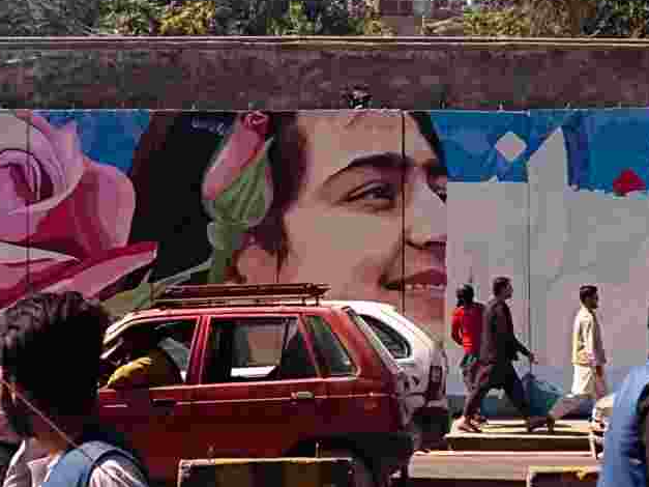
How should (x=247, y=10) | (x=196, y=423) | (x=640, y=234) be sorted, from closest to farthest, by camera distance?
1. (x=196, y=423)
2. (x=640, y=234)
3. (x=247, y=10)

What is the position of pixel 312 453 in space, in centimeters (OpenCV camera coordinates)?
(-8, 144, 1121)

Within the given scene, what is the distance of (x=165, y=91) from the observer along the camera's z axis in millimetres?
21148

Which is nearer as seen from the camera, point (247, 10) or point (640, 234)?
point (640, 234)

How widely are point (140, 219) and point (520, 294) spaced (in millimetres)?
4842

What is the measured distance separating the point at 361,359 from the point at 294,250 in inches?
364

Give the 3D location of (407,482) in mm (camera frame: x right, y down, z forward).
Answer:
(630, 1816, 12379)

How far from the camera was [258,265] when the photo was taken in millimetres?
20419

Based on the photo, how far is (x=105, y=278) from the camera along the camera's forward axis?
20.6 m

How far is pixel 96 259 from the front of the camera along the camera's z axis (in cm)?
2059

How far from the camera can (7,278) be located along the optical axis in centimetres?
2083

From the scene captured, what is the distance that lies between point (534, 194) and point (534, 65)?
72.3 inches

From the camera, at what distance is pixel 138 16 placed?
129 feet

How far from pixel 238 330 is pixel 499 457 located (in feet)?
13.5

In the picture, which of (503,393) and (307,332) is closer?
(307,332)

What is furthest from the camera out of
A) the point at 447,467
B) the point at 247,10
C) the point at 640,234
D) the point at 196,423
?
the point at 247,10

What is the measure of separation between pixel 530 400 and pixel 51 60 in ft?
24.8

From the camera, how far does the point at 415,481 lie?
47.3 ft

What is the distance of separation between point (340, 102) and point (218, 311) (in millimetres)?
9758

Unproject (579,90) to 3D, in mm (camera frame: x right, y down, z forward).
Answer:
(3252, -1951, 20660)

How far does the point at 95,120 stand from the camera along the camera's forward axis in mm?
20530

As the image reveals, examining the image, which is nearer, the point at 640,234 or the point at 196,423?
the point at 196,423

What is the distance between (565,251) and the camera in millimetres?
19873
